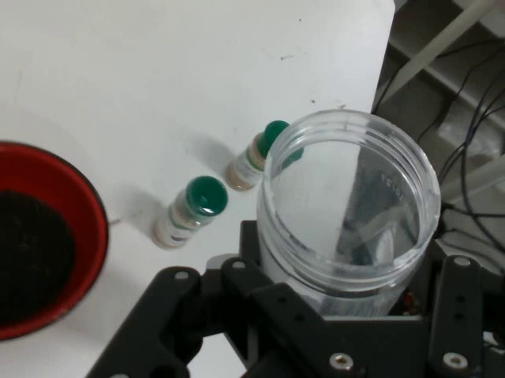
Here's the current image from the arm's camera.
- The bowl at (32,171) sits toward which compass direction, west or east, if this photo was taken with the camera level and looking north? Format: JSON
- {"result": "west"}
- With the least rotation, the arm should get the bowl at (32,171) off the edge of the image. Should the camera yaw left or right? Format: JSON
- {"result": "right"}
